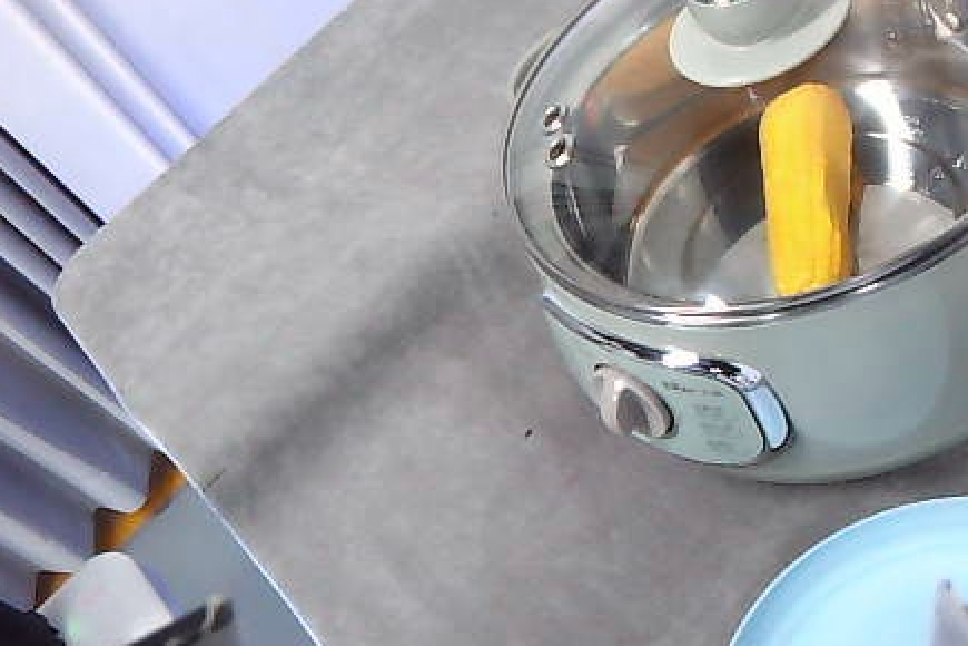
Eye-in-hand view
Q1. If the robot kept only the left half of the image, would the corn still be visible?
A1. no

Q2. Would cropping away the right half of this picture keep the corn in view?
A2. no

